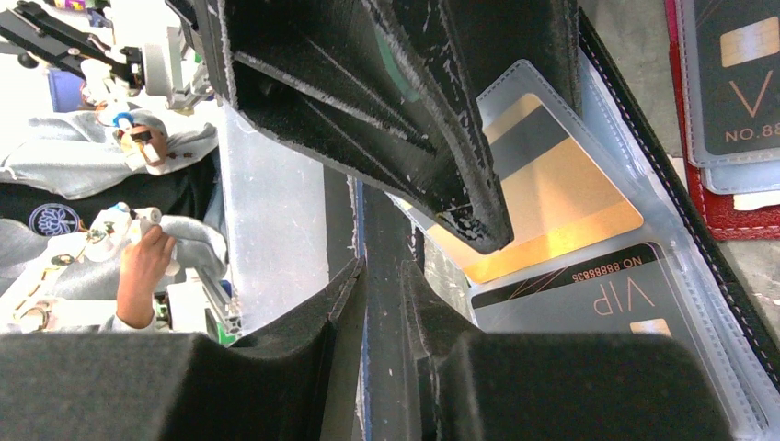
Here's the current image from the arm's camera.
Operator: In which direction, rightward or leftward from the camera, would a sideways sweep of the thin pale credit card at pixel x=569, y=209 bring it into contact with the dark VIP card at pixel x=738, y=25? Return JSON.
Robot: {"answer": "rightward"}
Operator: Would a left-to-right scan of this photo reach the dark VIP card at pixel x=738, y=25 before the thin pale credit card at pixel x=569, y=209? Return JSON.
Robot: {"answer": "no"}
